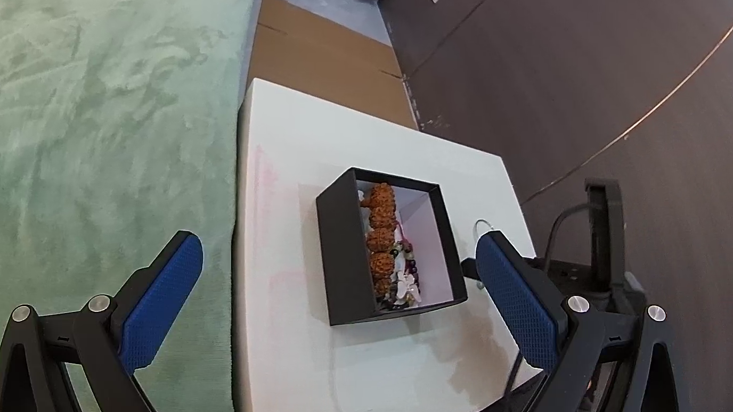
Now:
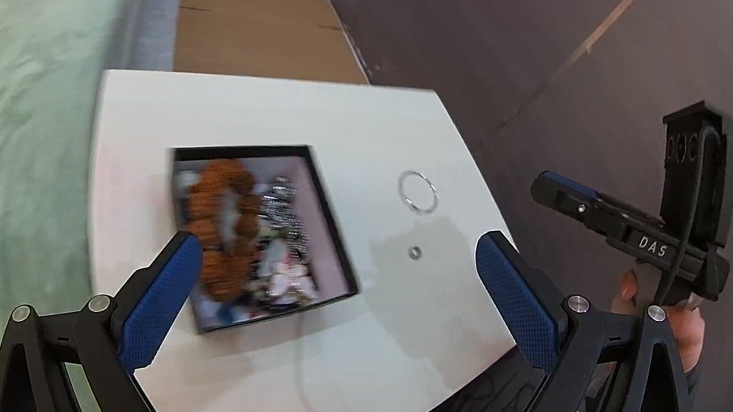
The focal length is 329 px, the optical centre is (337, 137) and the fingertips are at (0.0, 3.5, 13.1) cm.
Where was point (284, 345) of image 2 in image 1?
[391, 341]
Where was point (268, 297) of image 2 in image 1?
[392, 298]
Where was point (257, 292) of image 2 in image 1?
[389, 293]
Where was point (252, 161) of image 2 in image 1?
[397, 189]
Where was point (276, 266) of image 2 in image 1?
[399, 274]
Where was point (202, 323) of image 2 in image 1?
[359, 313]
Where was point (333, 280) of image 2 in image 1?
[440, 290]
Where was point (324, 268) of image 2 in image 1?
[431, 280]
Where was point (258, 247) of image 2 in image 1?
[393, 256]
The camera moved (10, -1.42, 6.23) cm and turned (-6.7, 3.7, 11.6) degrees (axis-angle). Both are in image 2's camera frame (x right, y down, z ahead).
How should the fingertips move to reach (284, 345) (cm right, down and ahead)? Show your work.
Same point in image 1: (391, 341)
Lens distortion: too large to triangulate
Depth by eye ≈ 19.8 cm
Right of the camera ≈ -3.7 cm
Down from the camera ≈ 14.8 cm
Offset = (right, down, depth) - fingertips = (-3.7, 14.8, 19.8) - (0.0, 3.5, 13.1) = (-3.7, 11.3, 6.7) cm
Between the fingers? no
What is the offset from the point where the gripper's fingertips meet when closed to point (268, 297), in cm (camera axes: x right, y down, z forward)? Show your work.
Same point in image 1: (392, 298)
Lens distortion: too large to triangulate
Depth by eye ≈ 20.4 cm
Right of the camera ≈ -4.8 cm
Down from the camera ≈ 11.0 cm
Offset = (right, down, depth) - fingertips = (-4.8, 11.0, 20.4) - (0.0, 3.5, 13.1) = (-4.8, 7.5, 7.3) cm
Between the fingers? no
